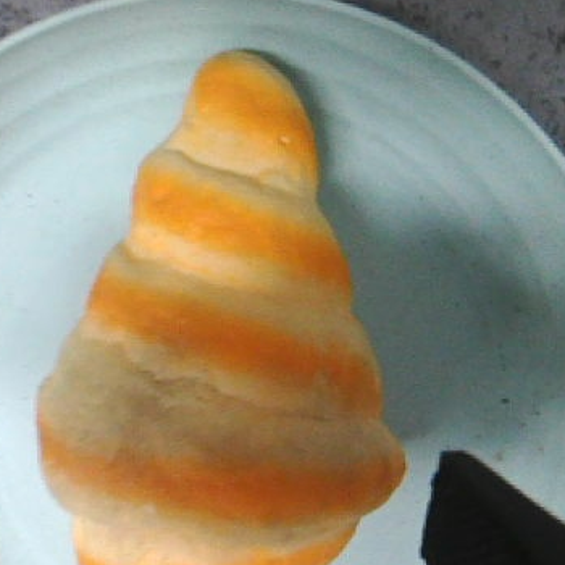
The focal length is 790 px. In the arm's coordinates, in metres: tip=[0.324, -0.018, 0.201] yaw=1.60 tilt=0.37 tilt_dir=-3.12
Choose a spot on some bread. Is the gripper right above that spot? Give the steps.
Bread: at (217, 446)
Going straight down, the gripper lands at: (216, 464)
Error right in the image ≈ 0.000 m
Error up in the image ≈ 0.003 m
Image right, in the arm's axes = (cos(yaw), sin(yaw)) = (cos(1.60), sin(1.60)) = (-0.029, 1.000)
Image up, in the arm's axes = (-sin(yaw), cos(yaw)) = (-1.000, -0.029)
Move = error right * image right + error up * image up = 0.000 * (-0.029, 1.000) + 0.003 * (-1.000, -0.029) = (-0.003, 0.000) m
Target = tip + move = (0.324, -0.018) + (-0.003, 0.000) = (0.321, -0.018) m
Length of the move = sqrt((-0.003)^2 + 0.000^2) = 0.003 m
Lined up (within 0.02 m)? 0.003 < 0.02, so yes
